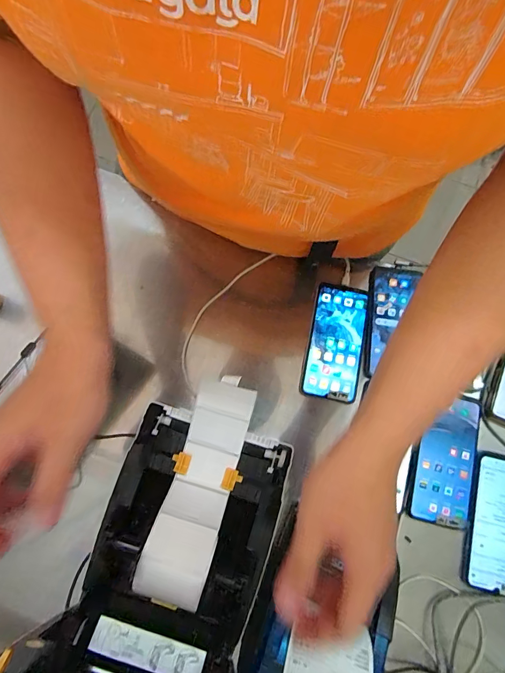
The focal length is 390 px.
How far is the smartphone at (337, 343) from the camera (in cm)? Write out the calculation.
Edges: (346, 286), (326, 399)
Physical size parallel to the image plane ≈ 15.8 cm
Size in the image = √((346 - 326)² + (399 - 286)²) = 115 px
Depth = focal length · physical size / size in the image = 390 · 15.8 / 115 = 53.6 cm
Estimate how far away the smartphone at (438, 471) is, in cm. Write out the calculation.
Edges: (461, 398), (444, 526)
Physical size parallel to the image plane ≈ 16.6 cm
Size in the image = √((461 - 444)² + (526 - 398)²) = 129 px
Depth = focal length · physical size / size in the image = 390 · 16.6 / 129 = 50.2 cm
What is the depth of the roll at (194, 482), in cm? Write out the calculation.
Edges: (234, 377), (161, 603)
Physical size parallel to the image plane ≈ 24.6 cm
Size in the image = √((234 - 161)² + (603 - 377)²) = 237 px
Depth = focal length · physical size / size in the image = 390 · 24.6 / 237 = 40.5 cm
